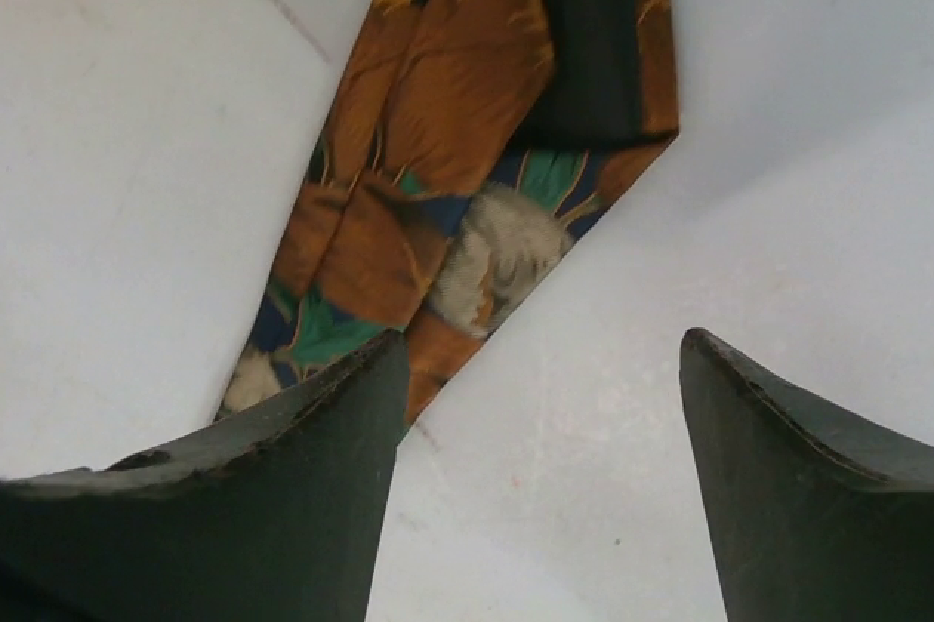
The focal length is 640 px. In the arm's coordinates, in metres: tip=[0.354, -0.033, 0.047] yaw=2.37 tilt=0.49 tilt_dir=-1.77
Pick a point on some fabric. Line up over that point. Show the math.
Fabric: at (467, 178)
Spot straight below the gripper: (581, 266)
Gap right in the picture ~ -0.029 m
Gap up in the picture ~ 0.028 m
Picture right, in the arm's axes = (cos(yaw), sin(yaw)) = (cos(2.37), sin(2.37)) = (-0.717, 0.697)
Picture up, in the arm's axes = (-sin(yaw), cos(yaw)) = (-0.697, -0.717)
Move = gap right * picture right + gap up * picture up = -0.029 * (-0.717, 0.697) + 0.028 * (-0.697, -0.717) = (0.001, -0.040) m
Target = tip + move = (0.354, -0.033) + (0.001, -0.040) = (0.355, -0.073) m
Distance to move = sqrt(0.001**2 + (-0.040)**2) = 0.040 m
Already lined up (within 0.02 m)? 0.040 >= 0.02, so no
